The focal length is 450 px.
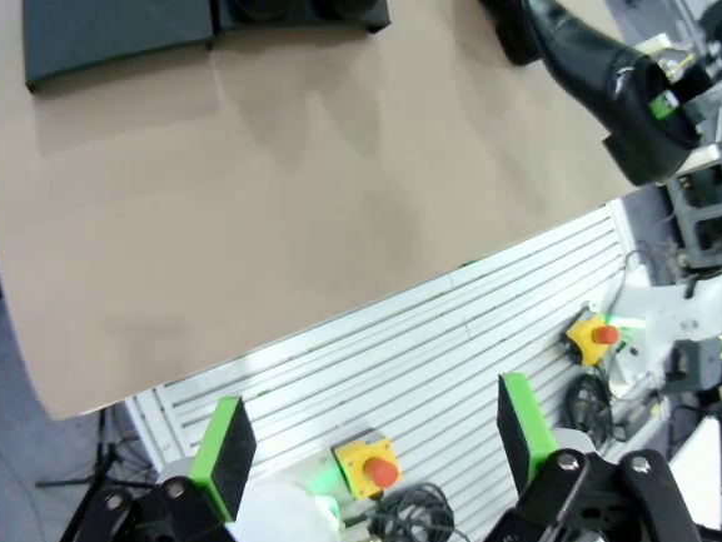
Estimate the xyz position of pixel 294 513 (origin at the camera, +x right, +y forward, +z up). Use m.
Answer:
(-0.087, 0.522, -0.312)

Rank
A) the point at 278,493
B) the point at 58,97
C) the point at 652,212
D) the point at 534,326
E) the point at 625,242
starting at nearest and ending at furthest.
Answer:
the point at 58,97
the point at 278,493
the point at 534,326
the point at 625,242
the point at 652,212

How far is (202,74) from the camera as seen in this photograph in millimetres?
478

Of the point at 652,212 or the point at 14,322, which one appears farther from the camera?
the point at 652,212

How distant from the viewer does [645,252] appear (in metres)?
2.102

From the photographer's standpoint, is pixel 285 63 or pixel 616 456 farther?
pixel 616 456

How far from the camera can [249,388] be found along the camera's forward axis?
0.608m

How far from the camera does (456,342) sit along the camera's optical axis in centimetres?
73.6

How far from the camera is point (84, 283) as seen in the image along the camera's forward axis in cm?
41.5

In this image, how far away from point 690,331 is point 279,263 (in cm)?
75.6

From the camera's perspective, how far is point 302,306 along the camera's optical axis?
0.503m

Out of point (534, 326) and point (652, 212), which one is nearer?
point (534, 326)

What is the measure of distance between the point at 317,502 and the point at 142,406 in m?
0.277

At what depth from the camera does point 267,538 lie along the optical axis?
0.500 m

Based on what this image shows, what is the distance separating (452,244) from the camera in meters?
0.585

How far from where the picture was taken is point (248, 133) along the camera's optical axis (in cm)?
49.5

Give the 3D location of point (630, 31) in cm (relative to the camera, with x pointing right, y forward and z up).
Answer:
(184.5, 242.4, 165.0)

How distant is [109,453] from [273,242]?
838mm

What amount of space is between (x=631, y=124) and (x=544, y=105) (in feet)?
1.032

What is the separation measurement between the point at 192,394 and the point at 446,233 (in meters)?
0.407

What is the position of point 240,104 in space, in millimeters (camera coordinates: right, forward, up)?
(-141, 494, 194)

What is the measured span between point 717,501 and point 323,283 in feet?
4.464

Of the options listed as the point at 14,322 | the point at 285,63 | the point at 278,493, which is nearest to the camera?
the point at 14,322
